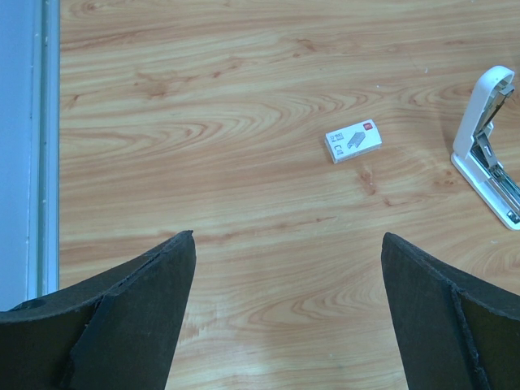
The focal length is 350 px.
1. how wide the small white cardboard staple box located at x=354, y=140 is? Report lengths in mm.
33 millimetres
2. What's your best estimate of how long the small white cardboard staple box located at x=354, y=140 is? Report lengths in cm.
5.6 centimetres
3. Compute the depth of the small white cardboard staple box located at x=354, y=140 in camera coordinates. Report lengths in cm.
37.1 centimetres
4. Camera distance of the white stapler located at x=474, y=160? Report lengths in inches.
14.1 inches
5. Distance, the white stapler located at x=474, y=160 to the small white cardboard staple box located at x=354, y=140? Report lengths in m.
0.124 metres
